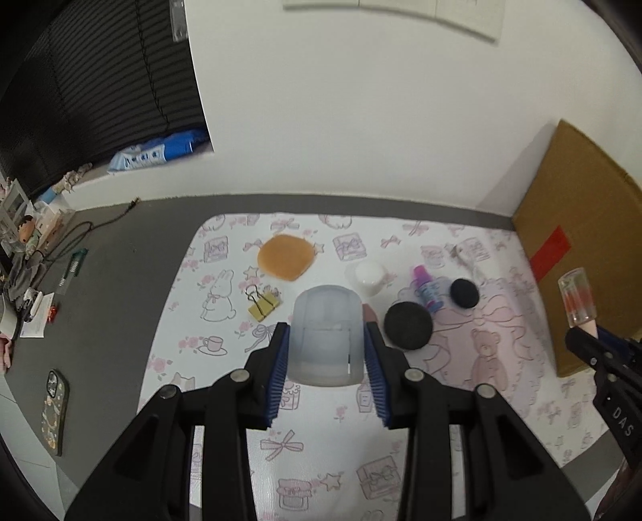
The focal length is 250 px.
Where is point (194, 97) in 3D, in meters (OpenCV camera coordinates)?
(-0.204, -0.258, 0.272)

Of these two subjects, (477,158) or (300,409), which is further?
(477,158)

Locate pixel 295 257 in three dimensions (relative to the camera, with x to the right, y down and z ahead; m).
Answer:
(-0.036, -0.008, 0.283)

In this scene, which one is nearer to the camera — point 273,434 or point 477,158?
point 273,434

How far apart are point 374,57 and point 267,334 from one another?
330 millimetres

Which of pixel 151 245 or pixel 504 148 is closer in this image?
pixel 504 148

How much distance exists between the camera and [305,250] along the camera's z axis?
0.292 meters

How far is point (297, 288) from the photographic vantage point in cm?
27.6

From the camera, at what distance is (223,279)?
11.18 inches

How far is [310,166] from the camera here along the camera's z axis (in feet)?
1.102

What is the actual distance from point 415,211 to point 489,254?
5.21 inches

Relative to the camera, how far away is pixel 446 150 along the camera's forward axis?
0.943 ft

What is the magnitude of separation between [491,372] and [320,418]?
0.190 metres

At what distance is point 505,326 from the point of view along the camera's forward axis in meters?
0.238

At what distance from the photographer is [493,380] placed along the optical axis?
0.664 feet

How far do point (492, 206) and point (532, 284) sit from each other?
0.154m

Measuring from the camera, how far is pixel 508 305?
0.254 m
